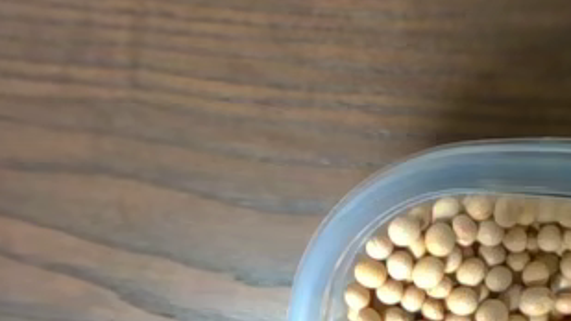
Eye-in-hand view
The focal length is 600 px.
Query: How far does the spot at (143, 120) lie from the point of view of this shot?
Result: 222 mm
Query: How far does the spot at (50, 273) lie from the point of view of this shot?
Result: 235 mm
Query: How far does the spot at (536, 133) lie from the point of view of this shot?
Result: 181 mm
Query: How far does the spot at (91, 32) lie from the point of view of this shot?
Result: 227 mm
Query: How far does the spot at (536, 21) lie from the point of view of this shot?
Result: 180 mm
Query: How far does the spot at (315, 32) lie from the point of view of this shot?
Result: 202 mm
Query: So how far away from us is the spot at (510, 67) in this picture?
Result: 183 mm
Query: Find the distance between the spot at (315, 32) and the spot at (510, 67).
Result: 65 mm
